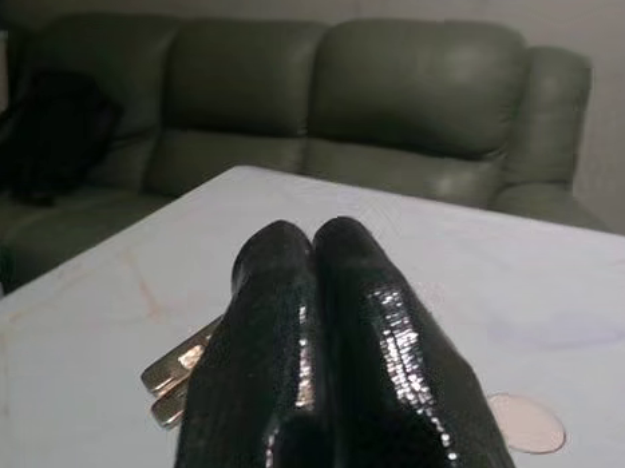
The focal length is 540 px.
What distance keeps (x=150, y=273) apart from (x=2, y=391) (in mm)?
164

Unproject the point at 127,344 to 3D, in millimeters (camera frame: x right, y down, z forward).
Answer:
(-127, 76, 369)

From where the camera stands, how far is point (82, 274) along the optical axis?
0.45 metres

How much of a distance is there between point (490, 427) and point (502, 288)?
1.507ft

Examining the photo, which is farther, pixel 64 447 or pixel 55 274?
pixel 55 274

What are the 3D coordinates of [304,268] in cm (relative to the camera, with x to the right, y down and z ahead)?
(-0.1, 0.5, 7.7)

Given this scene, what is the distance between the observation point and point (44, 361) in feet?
1.13

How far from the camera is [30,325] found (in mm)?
379

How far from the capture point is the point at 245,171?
2.646 ft

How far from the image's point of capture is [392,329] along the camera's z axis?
6.7 cm

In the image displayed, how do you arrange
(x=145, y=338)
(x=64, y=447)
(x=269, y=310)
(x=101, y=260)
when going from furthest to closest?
(x=101, y=260)
(x=145, y=338)
(x=64, y=447)
(x=269, y=310)

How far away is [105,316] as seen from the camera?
0.40 metres

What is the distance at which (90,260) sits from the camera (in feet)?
1.56

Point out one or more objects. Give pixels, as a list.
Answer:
- keys (181,373)

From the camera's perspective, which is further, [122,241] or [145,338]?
[122,241]

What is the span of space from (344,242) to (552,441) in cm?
29.5

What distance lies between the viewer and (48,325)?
14.98 inches

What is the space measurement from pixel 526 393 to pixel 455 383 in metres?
0.33
